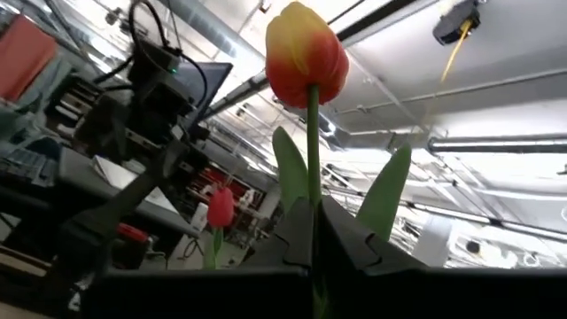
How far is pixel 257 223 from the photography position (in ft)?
16.436

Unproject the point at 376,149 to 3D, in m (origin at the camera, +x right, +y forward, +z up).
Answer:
(1.215, 3.967, 0.156)

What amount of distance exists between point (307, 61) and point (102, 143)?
308mm

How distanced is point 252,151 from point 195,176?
4719 mm

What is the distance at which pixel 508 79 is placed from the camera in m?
2.260

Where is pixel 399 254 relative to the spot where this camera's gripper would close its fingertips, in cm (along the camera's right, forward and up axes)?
(1.4, -4.5, -0.3)

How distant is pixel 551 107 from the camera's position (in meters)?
2.305

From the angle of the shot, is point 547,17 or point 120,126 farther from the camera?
point 547,17

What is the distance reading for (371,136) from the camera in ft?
13.601

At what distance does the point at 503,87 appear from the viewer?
7.721ft

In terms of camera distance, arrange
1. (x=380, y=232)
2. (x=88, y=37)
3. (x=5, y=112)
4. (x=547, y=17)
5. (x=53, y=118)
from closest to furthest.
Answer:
(x=380, y=232) < (x=53, y=118) < (x=5, y=112) < (x=547, y=17) < (x=88, y=37)

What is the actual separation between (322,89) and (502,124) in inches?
132.18

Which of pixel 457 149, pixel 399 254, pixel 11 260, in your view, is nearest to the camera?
pixel 399 254

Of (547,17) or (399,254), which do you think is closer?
(399,254)

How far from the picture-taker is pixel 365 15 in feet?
4.031

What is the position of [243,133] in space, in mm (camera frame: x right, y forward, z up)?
(-795, 5071, 480)

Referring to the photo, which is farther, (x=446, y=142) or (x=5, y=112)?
(x=446, y=142)

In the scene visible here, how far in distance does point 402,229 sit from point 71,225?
488.1cm

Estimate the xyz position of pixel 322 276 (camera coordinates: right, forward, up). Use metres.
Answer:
(0.011, 0.091, -0.037)

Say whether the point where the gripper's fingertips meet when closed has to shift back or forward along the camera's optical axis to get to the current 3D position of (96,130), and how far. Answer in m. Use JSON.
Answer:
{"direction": "forward", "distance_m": 0.210}

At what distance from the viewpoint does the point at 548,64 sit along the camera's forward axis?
199.7 centimetres

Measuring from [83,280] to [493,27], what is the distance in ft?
8.366

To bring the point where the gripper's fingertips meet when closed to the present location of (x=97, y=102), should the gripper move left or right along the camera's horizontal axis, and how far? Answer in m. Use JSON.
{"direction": "left", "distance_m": 0.224}

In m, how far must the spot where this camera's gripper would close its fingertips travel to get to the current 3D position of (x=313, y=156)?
0.020

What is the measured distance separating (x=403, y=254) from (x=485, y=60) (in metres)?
2.748

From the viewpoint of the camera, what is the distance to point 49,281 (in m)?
0.486

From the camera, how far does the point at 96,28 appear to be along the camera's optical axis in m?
3.632
